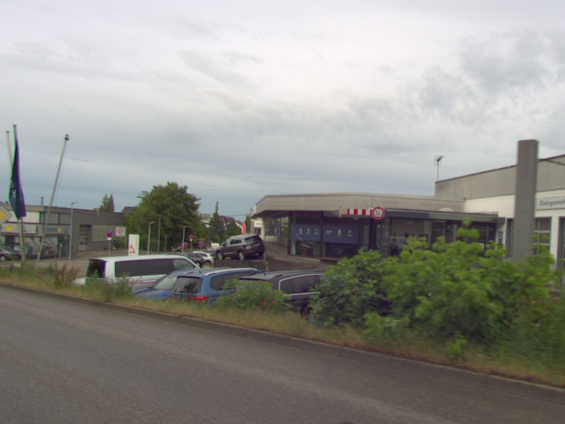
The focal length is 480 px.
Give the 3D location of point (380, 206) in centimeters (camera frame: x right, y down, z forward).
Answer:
(469, -25, 2238)

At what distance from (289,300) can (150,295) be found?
15.2ft

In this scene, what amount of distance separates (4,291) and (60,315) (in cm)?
678

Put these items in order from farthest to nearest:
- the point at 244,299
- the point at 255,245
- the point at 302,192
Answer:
the point at 255,245, the point at 302,192, the point at 244,299

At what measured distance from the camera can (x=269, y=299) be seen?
9303 millimetres

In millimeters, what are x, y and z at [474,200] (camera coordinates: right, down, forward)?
(11026, -672, 26434)

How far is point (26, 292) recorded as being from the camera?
1498 cm

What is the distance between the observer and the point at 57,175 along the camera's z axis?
25853 millimetres

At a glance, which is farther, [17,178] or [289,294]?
[17,178]

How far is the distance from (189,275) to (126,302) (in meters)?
2.84

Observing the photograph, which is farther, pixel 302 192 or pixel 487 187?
pixel 302 192

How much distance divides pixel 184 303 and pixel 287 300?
2.70 metres

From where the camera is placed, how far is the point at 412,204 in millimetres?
27145

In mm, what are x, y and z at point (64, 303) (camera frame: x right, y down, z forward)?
(-5091, 2125, 12024)

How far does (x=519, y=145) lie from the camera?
6.38 metres

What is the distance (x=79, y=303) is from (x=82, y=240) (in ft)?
209

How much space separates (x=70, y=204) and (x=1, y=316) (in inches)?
1941

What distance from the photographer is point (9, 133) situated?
85.2 feet

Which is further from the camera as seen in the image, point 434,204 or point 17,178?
point 434,204

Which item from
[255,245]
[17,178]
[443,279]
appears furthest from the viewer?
[255,245]

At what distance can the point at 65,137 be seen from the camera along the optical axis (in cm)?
2581

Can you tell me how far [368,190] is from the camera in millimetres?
26656

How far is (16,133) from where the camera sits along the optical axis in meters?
23.7
